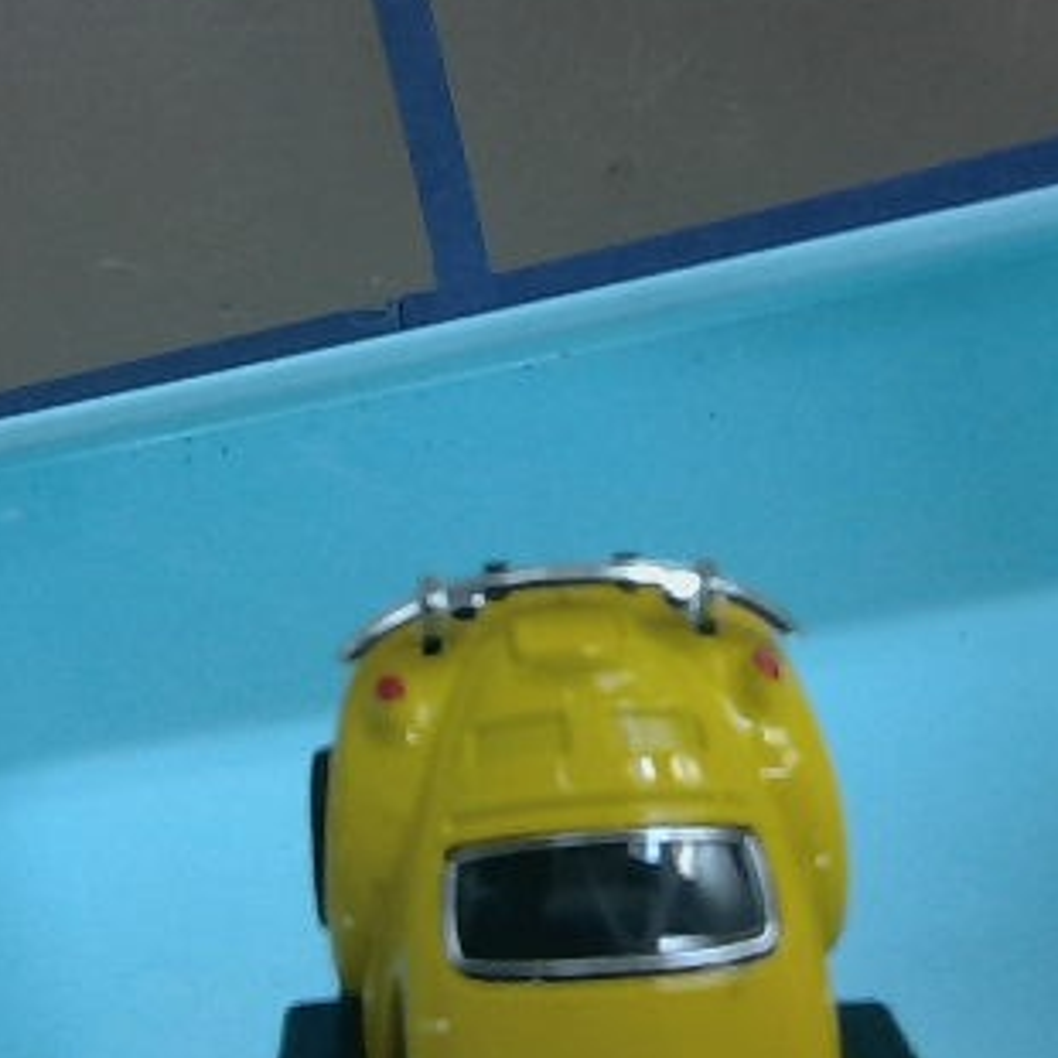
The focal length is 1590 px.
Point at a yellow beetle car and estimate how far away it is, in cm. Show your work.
Location: (581, 871)
Endpoints: (332, 948), (831, 948)
Apparent span = 831 - 332 = 499 px
Actual span ≈ 4.4 cm
Depth = focal length * actual span / apparent span = 1590 * 4.4 / 499 = 14.0 cm
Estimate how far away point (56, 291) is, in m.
0.305
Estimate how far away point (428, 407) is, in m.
0.293
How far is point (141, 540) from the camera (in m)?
0.306
